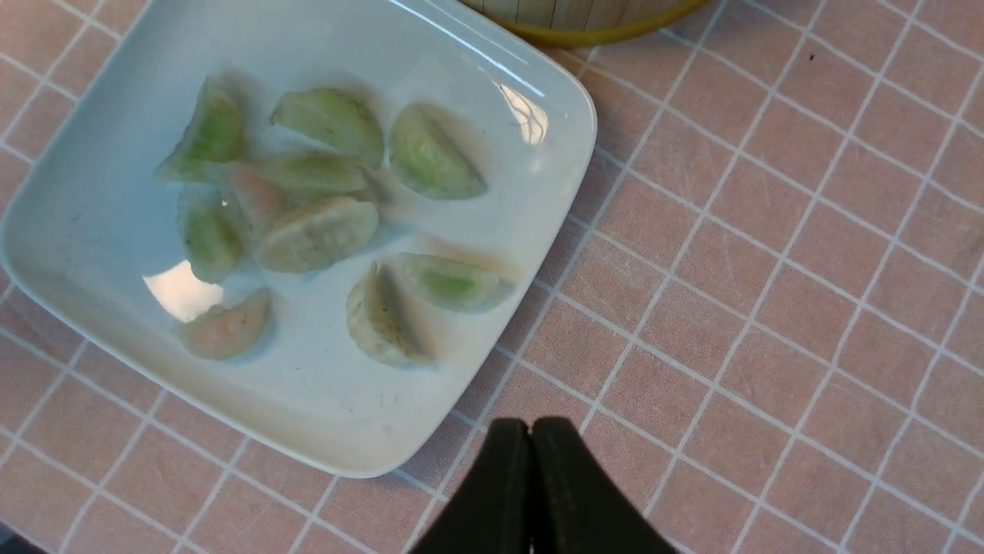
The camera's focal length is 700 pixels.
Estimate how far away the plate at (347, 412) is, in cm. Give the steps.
True span: about 24.3 cm
Edges: (105, 67), (510, 317)
Span in the image = sqrt((510 - 105)^2 + (317 - 67)^2) = 476 px
Depth = focal length * true span / span in the image = 700 * 24.3 / 476 = 35.7 cm
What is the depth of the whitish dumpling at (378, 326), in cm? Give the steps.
True span: about 4.6 cm
Edges: (355, 285), (401, 367)
Span in the image = sqrt((401 - 355)^2 + (367 - 285)^2) = 94 px
Depth = focal length * true span / span in the image = 700 * 4.6 / 94 = 34.3 cm
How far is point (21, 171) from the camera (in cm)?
36.9
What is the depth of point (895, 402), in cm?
36.2
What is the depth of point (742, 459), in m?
0.356
